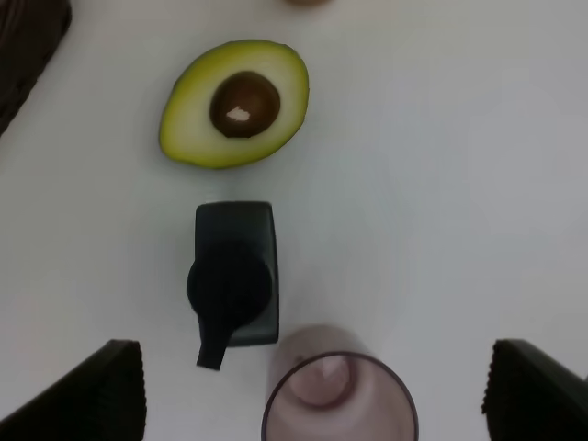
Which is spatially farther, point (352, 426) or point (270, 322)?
point (352, 426)

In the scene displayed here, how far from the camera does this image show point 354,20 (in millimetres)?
343

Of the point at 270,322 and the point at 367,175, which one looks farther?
the point at 367,175

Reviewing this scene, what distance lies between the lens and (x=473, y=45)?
1.142ft

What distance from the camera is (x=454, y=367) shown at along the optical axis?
1.125 ft

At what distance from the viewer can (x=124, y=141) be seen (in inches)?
13.03

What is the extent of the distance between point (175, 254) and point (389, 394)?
0.145 metres

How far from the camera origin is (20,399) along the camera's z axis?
324mm

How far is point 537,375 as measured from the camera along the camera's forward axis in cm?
9.5

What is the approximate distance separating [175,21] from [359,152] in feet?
0.448

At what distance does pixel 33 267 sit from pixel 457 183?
257 millimetres

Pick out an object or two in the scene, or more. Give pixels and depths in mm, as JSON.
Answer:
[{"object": "halved avocado", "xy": [234, 103], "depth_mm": 290}, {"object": "pump bottle", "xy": [234, 277], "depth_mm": 200}]

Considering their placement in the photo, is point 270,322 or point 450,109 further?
point 450,109

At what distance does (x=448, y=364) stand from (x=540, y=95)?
0.176m

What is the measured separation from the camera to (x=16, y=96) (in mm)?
309

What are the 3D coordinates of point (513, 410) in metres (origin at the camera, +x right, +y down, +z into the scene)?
(0.040, 0.035, 0.104)

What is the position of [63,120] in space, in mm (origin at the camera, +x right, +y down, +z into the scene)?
(-134, -57, 329)

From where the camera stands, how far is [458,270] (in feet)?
1.130
